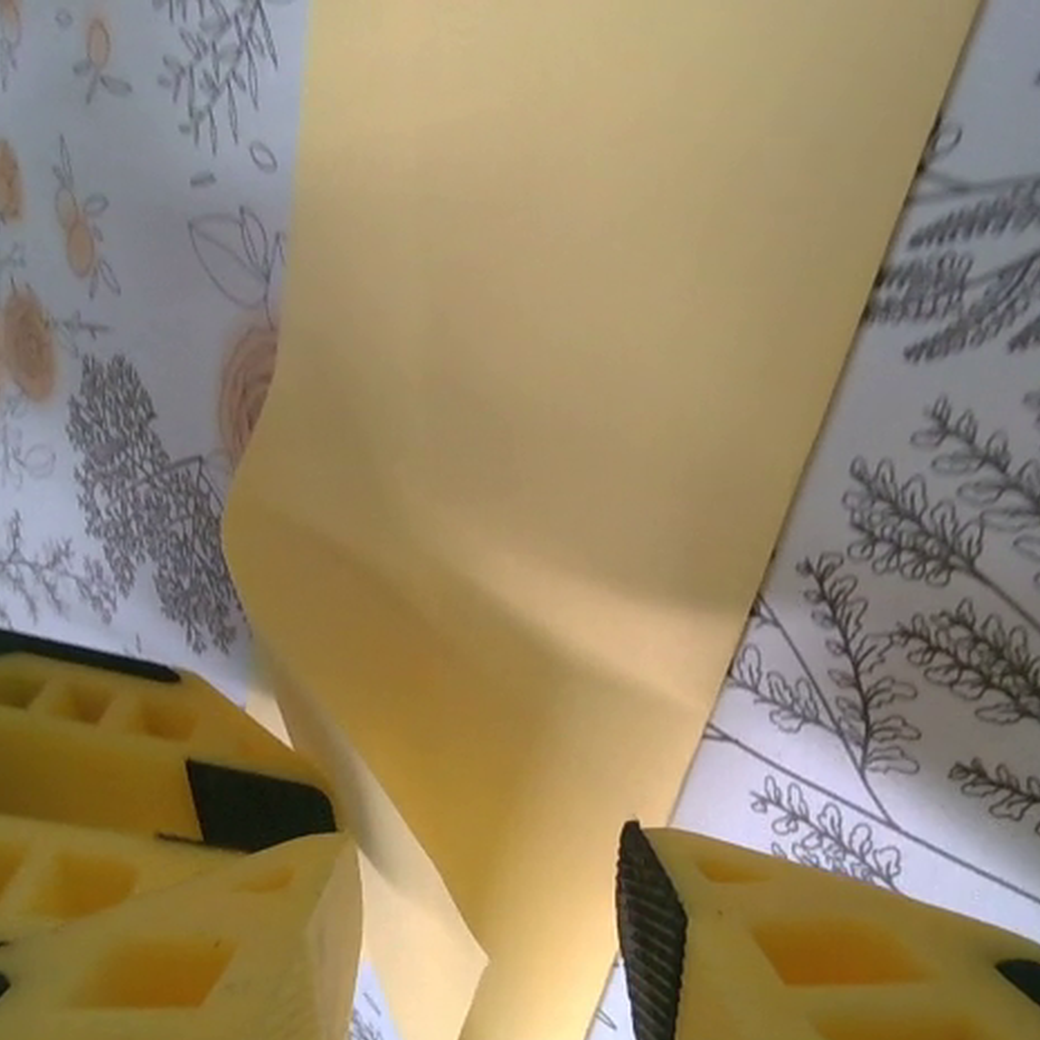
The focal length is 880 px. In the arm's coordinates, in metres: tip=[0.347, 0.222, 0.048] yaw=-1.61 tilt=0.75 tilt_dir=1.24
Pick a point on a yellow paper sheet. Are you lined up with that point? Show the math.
Yellow paper sheet: pixel (591, 233)
Going straight down, the gripper lands at: (668, 745)
Offset right in the picture ≈ -0.012 m
Offset up in the picture ≈ 0.068 m
Picture right, in the arm's axes = (cos(yaw), sin(yaw)) = (cos(-1.61), sin(-1.61)) = (-0.039, -0.999)
Picture up, in the arm's axes = (-sin(yaw), cos(yaw)) = (0.999, -0.039)
Move = offset right · picture right + offset up · picture up = -0.012 · (-0.039, -0.999) + 0.068 · (0.999, -0.039) = (0.068, 0.009) m
Goal = tip + move = (0.347, 0.222) + (0.068, 0.009) = (0.415, 0.231) m
Length of the move = √(0.068² + 0.009²) = 0.069 m
Lined up (within 0.02 m)? 0.069 ≥ 0.02, so no
